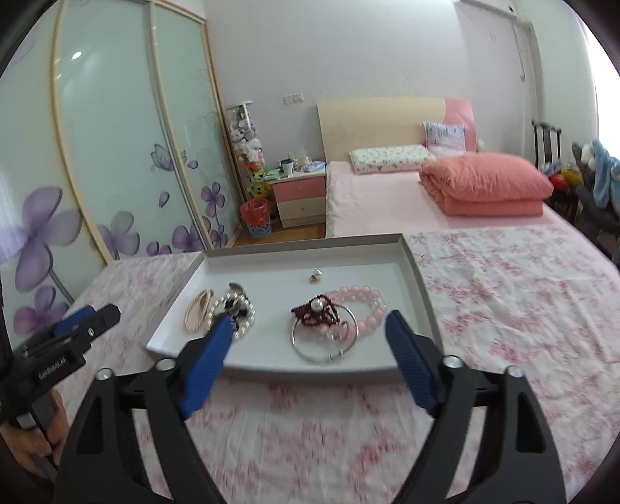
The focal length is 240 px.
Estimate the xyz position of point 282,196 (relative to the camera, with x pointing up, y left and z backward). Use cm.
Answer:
(46.3, 22.3, -195.8)

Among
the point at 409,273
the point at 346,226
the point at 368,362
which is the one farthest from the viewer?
the point at 346,226

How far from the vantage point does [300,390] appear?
0.636 ft

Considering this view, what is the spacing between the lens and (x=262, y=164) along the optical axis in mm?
2039

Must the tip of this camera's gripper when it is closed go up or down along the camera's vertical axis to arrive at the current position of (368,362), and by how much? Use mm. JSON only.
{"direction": "down", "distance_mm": 69}

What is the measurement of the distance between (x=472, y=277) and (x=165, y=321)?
0.417 metres

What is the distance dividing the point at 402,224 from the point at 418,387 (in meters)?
1.029

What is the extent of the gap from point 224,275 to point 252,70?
2.148 m

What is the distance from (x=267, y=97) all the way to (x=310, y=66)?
48.7cm

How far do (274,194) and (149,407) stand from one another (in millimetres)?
2086

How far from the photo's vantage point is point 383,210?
45.08 inches

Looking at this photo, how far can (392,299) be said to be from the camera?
10.55 inches

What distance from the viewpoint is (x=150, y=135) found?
106.6 cm

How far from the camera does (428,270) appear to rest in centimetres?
30.0

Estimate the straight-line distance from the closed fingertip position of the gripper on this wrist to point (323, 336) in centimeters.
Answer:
12.3

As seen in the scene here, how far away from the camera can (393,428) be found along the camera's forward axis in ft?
0.479

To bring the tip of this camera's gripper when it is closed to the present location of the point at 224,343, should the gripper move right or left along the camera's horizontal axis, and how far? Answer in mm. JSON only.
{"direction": "left", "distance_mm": 38}

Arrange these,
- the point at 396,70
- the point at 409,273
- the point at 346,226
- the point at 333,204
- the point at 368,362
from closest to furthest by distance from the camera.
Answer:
the point at 368,362, the point at 409,273, the point at 346,226, the point at 333,204, the point at 396,70

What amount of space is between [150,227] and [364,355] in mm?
1321

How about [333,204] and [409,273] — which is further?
[333,204]

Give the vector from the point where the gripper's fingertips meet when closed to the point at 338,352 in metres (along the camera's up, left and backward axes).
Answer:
(-0.062, -0.027, -0.091)

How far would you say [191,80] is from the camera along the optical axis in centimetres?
136.3

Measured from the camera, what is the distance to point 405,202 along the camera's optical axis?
1.178 m

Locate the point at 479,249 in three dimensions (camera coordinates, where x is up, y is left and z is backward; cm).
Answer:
(0.4, -27.0, -31.2)

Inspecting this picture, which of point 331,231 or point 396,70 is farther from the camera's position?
point 396,70

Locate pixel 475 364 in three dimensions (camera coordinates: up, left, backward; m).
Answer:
(-0.108, -0.159, -0.170)

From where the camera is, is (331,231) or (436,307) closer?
(436,307)
